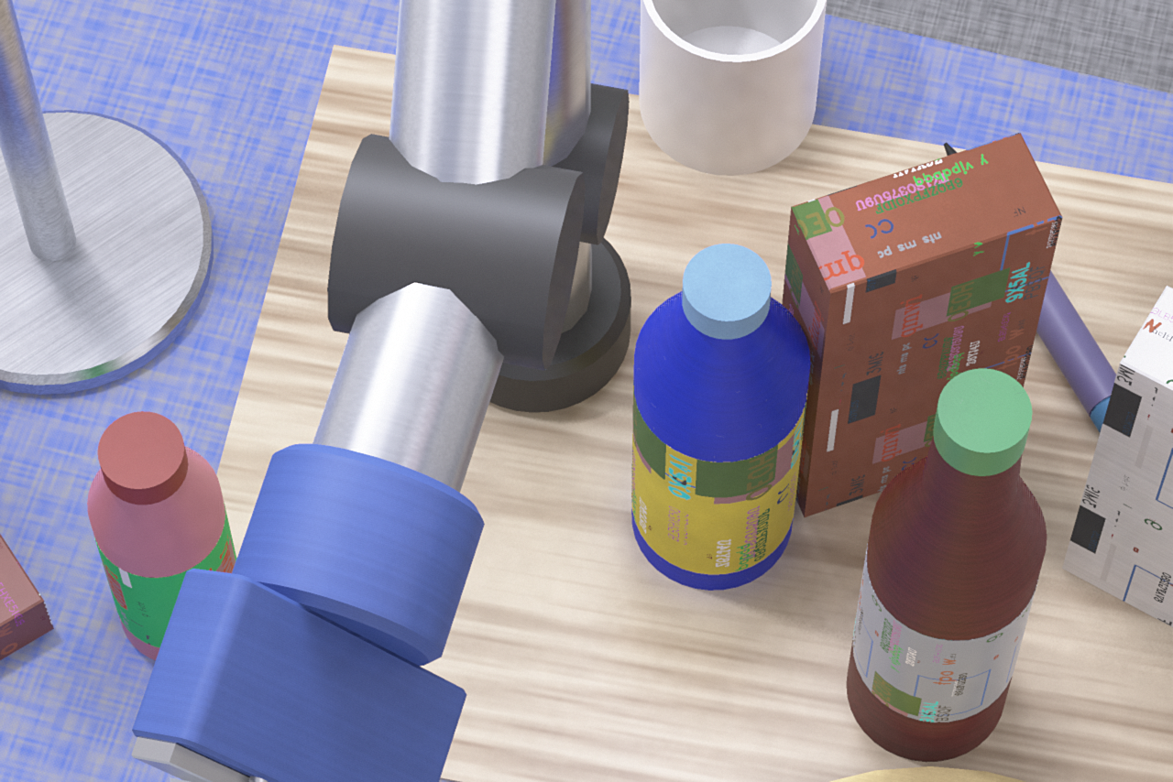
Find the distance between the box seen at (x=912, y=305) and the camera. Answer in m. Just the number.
1.23

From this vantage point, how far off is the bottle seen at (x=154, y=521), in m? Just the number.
1.24

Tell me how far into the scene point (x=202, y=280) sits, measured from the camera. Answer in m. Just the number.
1.40

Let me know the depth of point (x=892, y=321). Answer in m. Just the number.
1.24

